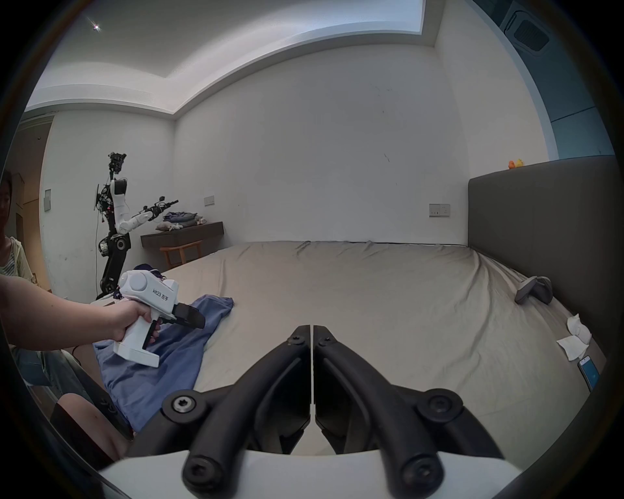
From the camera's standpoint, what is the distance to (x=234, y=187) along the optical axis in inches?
64.24

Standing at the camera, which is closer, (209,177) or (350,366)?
(350,366)

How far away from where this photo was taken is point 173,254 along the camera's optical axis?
1452 mm

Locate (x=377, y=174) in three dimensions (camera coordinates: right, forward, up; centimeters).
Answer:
(48.0, 122.1, 54.9)

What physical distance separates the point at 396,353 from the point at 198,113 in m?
2.763

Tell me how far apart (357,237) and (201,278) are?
1.099 meters

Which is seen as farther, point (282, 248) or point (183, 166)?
point (183, 166)

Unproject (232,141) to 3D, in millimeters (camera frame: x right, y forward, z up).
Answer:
(-784, 1518, 1077)

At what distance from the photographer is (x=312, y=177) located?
4.531 ft

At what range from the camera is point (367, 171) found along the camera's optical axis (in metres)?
1.240

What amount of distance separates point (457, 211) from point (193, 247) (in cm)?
230.9

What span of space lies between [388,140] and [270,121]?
101.4 centimetres

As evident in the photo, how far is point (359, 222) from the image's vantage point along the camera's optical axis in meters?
1.350

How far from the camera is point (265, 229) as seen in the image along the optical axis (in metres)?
1.628

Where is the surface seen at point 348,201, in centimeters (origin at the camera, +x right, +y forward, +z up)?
(27.5, 133.9, 36.0)

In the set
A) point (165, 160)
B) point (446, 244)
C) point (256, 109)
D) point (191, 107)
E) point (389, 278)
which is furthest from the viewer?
point (165, 160)

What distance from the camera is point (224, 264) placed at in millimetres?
1052

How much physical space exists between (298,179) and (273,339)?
128.5 cm

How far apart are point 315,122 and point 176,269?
1.494 m

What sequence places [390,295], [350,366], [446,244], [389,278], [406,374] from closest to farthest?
[350,366], [406,374], [390,295], [389,278], [446,244]

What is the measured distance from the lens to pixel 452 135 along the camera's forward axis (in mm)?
938

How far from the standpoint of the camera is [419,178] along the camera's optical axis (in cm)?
112.6

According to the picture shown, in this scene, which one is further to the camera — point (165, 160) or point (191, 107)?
point (165, 160)
